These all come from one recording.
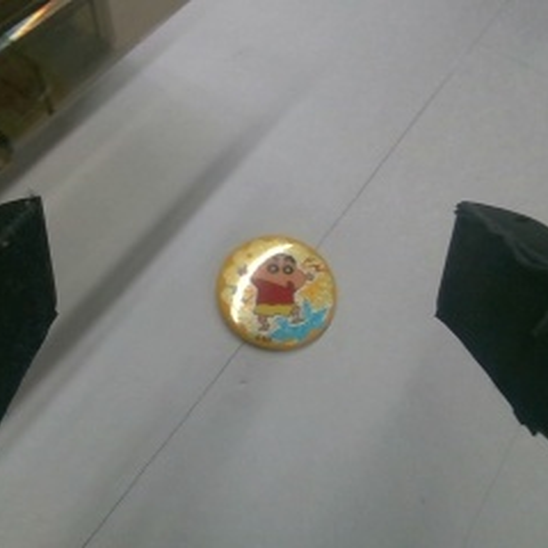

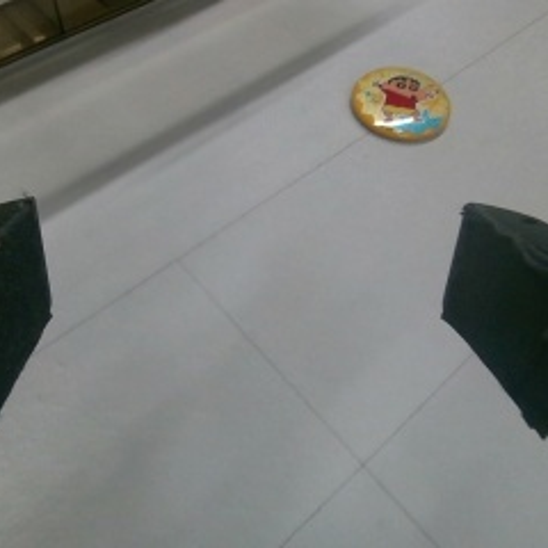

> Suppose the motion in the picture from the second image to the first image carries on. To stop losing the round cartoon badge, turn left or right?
Left.
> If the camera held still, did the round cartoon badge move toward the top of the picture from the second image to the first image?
No.
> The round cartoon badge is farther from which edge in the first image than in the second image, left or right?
Right.
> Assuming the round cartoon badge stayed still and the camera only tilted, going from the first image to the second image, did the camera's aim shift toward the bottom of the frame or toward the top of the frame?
Toward the bottom of the frame.
